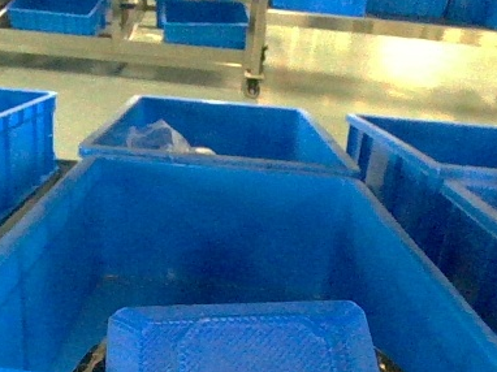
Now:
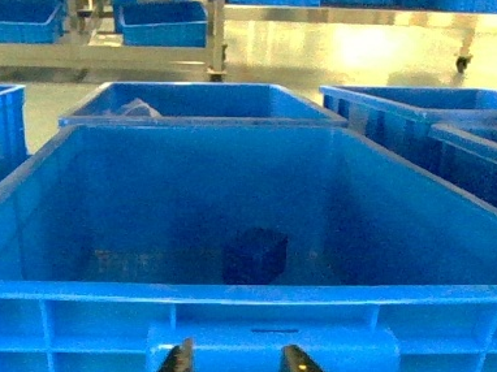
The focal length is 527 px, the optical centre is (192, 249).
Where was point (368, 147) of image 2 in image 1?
[372, 207]
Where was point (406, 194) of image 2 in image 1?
[397, 267]
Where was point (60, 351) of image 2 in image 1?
out of view
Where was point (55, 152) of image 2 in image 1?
[69, 192]
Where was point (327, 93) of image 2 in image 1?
[353, 123]
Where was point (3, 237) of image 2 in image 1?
[4, 292]
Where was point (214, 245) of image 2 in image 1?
[218, 278]
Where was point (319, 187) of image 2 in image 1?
[325, 234]
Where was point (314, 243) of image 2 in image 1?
[316, 286]
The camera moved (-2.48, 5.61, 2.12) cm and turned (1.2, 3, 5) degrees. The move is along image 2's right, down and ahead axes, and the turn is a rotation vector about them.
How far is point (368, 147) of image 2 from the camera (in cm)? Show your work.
In image 1: (372, 207)
Lens distortion: small
With the camera's turn undone = (372, 207) rotated by (-1.2, -3, -5) degrees = (338, 205)
Parallax in y = 205 - 147 = 58 px
Pixels from centre = 205 - 249 = -44 px
Depth = (focal length * move down - pixels from centre * move ahead) / parallax = (527 * 5.61 - (-44) * 2.12) / 58 = (2956.47 - (-93.28)) / 58 = 3049.75 / 58 = 52.6 cm
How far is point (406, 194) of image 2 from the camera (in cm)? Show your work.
In image 1: (397, 267)
Lens distortion: small
With the camera's turn undone = (397, 267) rotated by (-1.2, -3, -5) degrees = (367, 261)
Parallax in y = 261 - 194 = 67 px
Pixels from centre = 261 - 249 = 12 px
Depth = (focal length * move down - pixels from centre * move ahead) / parallax = (527 * 5.61 - 12 * 2.12) / 67 = (2956.47 - 25.44) / 67 = 2931.03 / 67 = 43.7 cm
